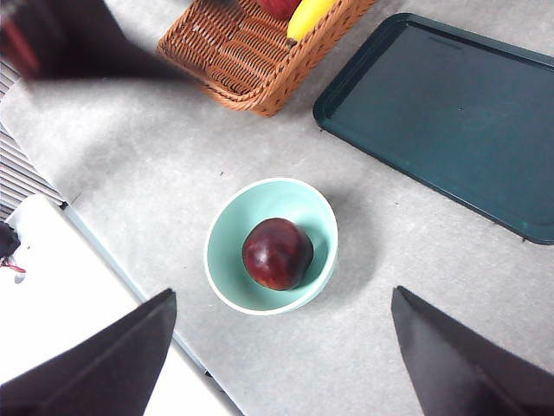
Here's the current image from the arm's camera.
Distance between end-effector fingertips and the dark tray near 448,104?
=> The distance separating the dark tray near 448,104 from the fingertips is 32 centimetres.
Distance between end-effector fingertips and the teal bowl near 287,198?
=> The distance separating the teal bowl near 287,198 from the fingertips is 23 centimetres.
